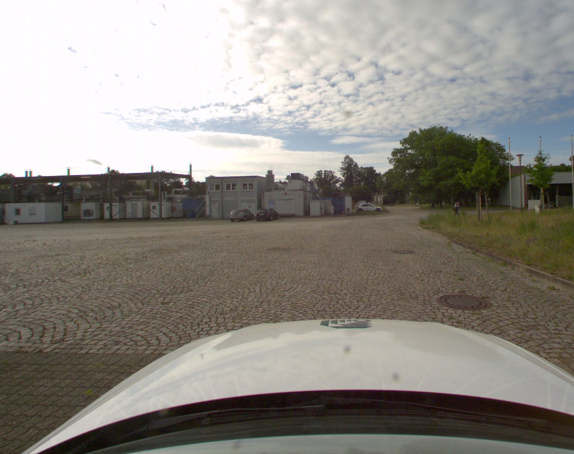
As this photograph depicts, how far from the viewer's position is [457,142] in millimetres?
50371

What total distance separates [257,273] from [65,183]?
6205 cm

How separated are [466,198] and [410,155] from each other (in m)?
15.7

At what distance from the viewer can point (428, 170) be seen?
170ft

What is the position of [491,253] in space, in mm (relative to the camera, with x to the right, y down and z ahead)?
(5729, 755, 7917)

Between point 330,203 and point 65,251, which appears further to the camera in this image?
point 330,203

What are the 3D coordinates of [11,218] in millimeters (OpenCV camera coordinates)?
(-38347, -1576, 52075)

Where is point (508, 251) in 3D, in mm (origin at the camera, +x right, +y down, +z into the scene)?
(6135, 703, 7713)

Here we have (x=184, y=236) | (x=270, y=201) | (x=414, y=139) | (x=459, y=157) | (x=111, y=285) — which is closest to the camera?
(x=111, y=285)

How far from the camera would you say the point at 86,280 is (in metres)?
7.44

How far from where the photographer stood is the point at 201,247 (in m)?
12.2

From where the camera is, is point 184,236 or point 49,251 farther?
point 184,236

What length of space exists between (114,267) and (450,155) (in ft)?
187

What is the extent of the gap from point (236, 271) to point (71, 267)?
4.55 m

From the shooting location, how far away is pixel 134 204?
52.4 m

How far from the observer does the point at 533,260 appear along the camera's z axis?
640cm

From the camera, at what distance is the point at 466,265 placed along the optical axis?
22.8 feet

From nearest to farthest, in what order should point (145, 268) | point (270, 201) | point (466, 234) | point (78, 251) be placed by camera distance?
point (145, 268)
point (466, 234)
point (78, 251)
point (270, 201)

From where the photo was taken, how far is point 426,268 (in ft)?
22.7

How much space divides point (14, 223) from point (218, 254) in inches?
2073

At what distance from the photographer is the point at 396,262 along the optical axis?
7939mm

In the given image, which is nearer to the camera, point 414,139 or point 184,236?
point 184,236

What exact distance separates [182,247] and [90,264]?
11.5ft
